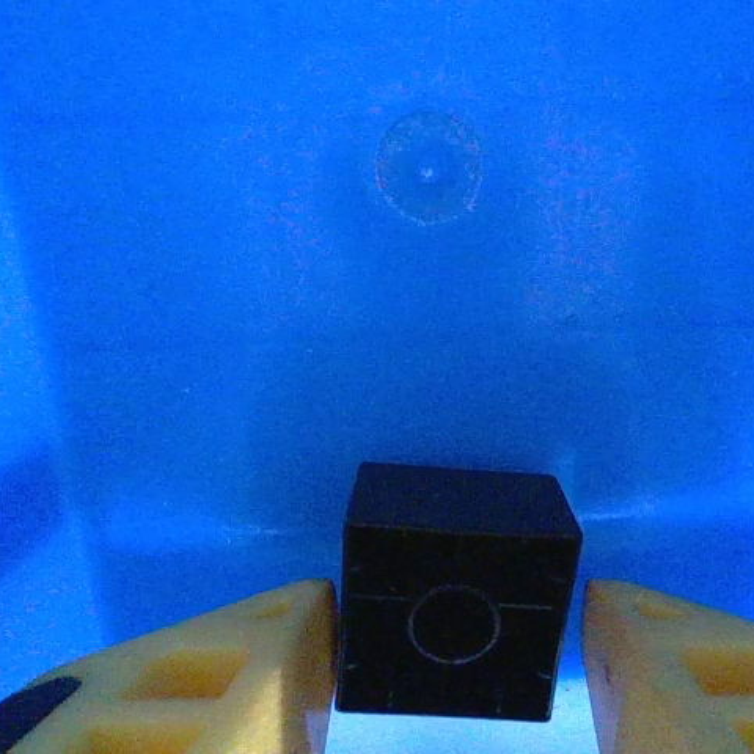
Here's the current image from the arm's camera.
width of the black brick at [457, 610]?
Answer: Approx. 3.2cm.
